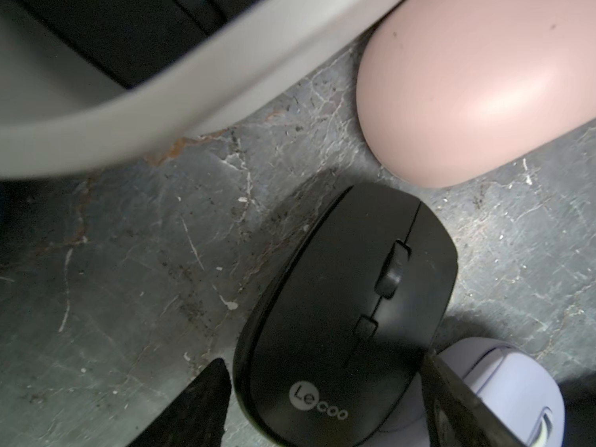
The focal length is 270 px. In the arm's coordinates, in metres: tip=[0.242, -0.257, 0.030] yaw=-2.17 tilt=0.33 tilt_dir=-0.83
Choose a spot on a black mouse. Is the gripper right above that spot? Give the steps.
Black mouse: at (336, 337)
Going straight down, the gripper lands at: (326, 377)
Offset right in the picture ~ 0.002 m
Offset up in the picture ~ 0.021 m
Picture right, in the arm's axes = (cos(yaw), sin(yaw)) = (cos(-2.17), sin(-2.17)) = (-0.564, -0.826)
Picture up, in the arm's axes = (-sin(yaw), cos(yaw)) = (0.826, -0.564)
Move = offset right * picture right + offset up * picture up = 0.002 * (-0.564, -0.826) + 0.021 * (0.826, -0.564) = (0.016, -0.013) m
Goal = tip + move = (0.242, -0.257) + (0.016, -0.013) = (0.258, -0.270) m
Length of the move = sqrt(0.016**2 + (-0.013)**2) = 0.021 m
Lined up (within 0.02 m)? 0.021 >= 0.02, so no
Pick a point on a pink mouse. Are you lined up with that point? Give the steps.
Pink mouse: at (484, 76)
Going straight down, the gripper lands at: (326, 377)
Offset right in the picture ~ 0.040 m
Offset up in the picture ~ 0.090 m
Picture right, in the arm's axes = (cos(yaw), sin(yaw)) = (cos(-2.17), sin(-2.17)) = (-0.564, -0.826)
Picture up, in the arm's axes = (-sin(yaw), cos(yaw)) = (0.826, -0.564)
Move = offset right * picture right + offset up * picture up = 0.040 * (-0.564, -0.826) + 0.090 * (0.826, -0.564) = (0.052, -0.084) m
Goal = tip + move = (0.242, -0.257) + (0.052, -0.084) = (0.294, -0.341) m
Length of the move = sqrt(0.052**2 + (-0.084)**2) = 0.099 m
Lined up (within 0.02 m)? 0.099 >= 0.02, so no
